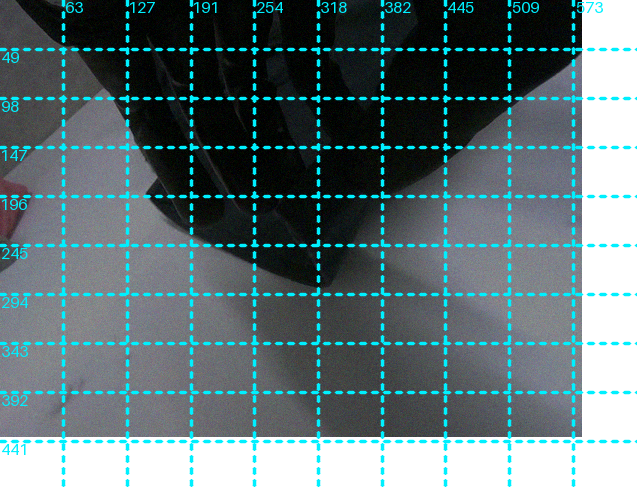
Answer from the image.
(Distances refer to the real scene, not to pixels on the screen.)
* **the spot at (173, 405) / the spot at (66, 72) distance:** 27 inches
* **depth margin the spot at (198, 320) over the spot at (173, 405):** 1 inch
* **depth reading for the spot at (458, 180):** 8 inches
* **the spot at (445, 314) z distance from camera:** 6 inches
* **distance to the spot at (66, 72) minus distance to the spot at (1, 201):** 8 inches
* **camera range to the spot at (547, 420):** 5 inches
